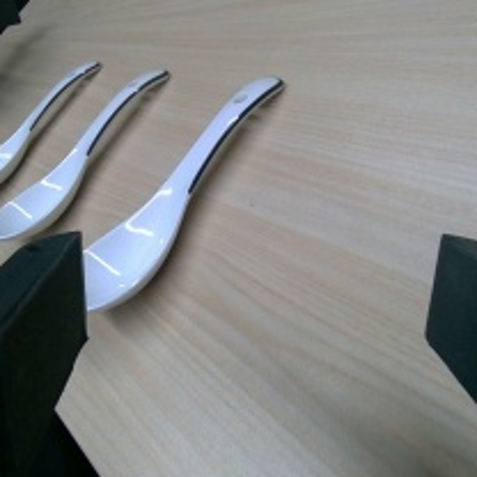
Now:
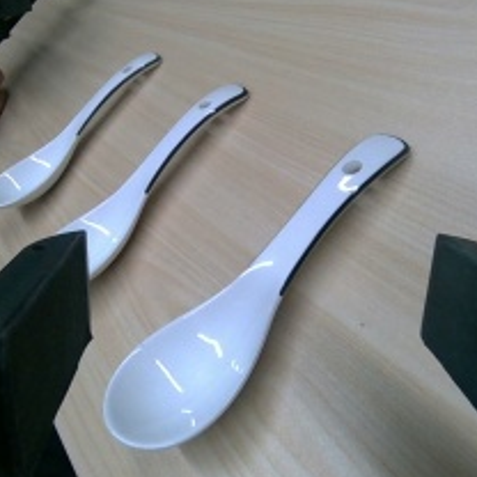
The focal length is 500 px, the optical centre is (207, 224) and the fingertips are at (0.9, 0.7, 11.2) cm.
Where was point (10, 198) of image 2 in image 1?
out of view
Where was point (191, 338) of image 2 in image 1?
[123, 237]
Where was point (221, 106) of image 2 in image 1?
[144, 85]
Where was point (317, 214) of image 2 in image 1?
[212, 138]
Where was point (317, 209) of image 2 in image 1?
[212, 135]
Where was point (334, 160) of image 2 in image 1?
[230, 104]
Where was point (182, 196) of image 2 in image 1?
[118, 156]
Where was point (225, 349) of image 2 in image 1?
[153, 231]
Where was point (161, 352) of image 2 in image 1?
[100, 250]
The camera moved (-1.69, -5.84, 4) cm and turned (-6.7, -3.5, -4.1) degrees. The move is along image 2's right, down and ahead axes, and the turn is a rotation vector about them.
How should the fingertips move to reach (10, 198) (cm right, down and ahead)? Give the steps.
Same point in image 1: out of view, so can't triangulate
Estimated depth ≈ 28.5 cm
Right of the camera = (x − centre x) × depth / focal length = (10 − 207) × 28.5 / 500 = -11.2 cm
Down from the camera = (y − centre y) × depth / focal length = (198 − 224) × 28.5 / 500 = -1.5 cm
Offset = (right, down, depth) − fingertips = (-11.2, -1.5, 28.5) − (0.9, 0.7, 11.2) = (-12.1, -2.2, 17.3) cm
Between the fingers? no
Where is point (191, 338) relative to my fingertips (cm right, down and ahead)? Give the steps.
Same point in image 1: (123, 237)
Lens distortion: small
Corrected for the turn = (123, 237) rotated by (6.7, 3.5, 4.1) degrees = (155, 174)
Shift in y = 174 − 338 = -164 px
Pixels from centre = 174 − 224 = -50 px
Depth = (focal length × move down − pixels from centre × move ahead) / shift = (500 × (-5.84) − (-50) × 4) / (-164) = (-2920 − (-200)) / (-164) = -2720 / (-164) = 16.6 cm
Right of the camera = (x − centre x) × depth / focal length = (191 − 207) × 16.6 / 500 = -0.5 cm
Down from the camera = (y − centre y) × depth / focal length = (338 − 224) × 16.6 / 500 = 3.8 cm
Offset = (right, down, depth) − fingertips = (-0.5, 3.8, 16.6) − (0.9, 0.7, 11.2) = (-1.4, 3.1, 5.4) cm
Between the fingers? no
